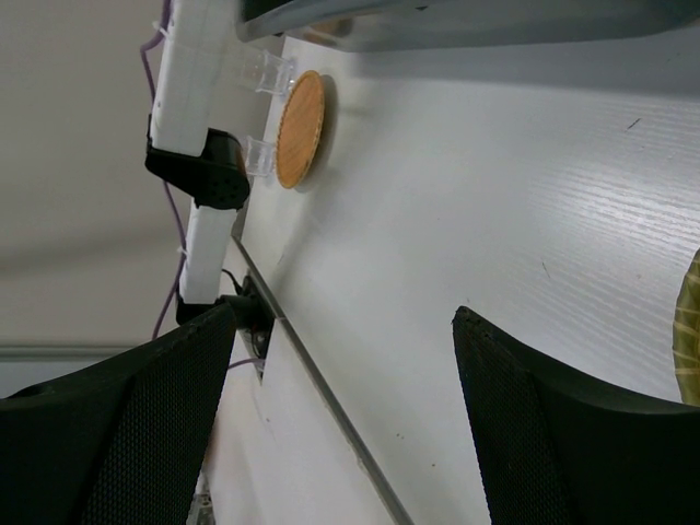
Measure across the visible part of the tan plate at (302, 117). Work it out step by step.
Real size ≈ 17.5 cm
Opposite edges: (287, 187), (312, 71)
Apparent size = √((312 − 287)² + (187 − 71)²) = 119 px
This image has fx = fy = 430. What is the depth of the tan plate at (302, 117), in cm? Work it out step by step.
Distance from the camera = focal length × real size / apparent size = 430 × 17.5 / 119 = 63.2 cm
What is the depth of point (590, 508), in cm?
6.5
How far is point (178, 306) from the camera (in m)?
0.657
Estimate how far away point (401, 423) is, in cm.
39.1
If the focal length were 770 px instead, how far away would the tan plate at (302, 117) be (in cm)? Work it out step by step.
Distance from the camera = focal length × real size / apparent size = 770 × 17.5 / 119 = 113.2 cm
